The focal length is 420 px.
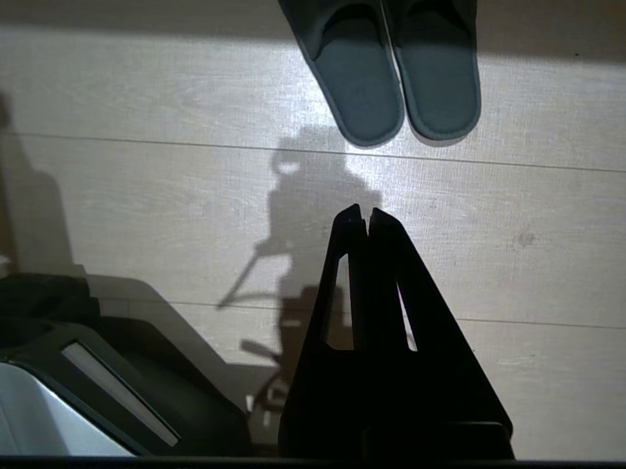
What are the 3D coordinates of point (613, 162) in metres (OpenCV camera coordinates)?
(0.363, -0.087, 0.487)

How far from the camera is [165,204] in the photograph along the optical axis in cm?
52.4

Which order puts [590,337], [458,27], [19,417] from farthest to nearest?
[590,337], [458,27], [19,417]

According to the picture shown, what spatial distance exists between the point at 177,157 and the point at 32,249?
0.717 feet

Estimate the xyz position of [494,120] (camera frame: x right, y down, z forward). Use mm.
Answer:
(215, -135, 488)

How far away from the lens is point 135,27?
1.618ft

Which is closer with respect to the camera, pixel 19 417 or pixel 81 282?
pixel 19 417

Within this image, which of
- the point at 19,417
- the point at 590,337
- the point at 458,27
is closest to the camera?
the point at 19,417

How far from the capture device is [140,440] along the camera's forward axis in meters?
0.319

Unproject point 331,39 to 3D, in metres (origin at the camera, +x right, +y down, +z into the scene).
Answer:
(0.021, -0.217, 0.468)

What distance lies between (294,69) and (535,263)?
14.79 inches

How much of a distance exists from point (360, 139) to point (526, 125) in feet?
0.649

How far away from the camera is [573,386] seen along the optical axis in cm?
53.1

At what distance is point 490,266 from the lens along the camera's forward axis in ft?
1.687

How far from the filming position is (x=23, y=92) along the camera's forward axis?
511mm

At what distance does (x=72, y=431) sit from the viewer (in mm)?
299

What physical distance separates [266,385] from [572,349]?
399 millimetres

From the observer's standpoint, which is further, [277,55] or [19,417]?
[277,55]

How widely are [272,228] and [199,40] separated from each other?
234 mm

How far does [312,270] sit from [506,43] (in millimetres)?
351

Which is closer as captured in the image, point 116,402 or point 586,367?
point 116,402

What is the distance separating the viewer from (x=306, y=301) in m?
0.532

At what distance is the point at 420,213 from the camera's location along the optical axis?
510mm
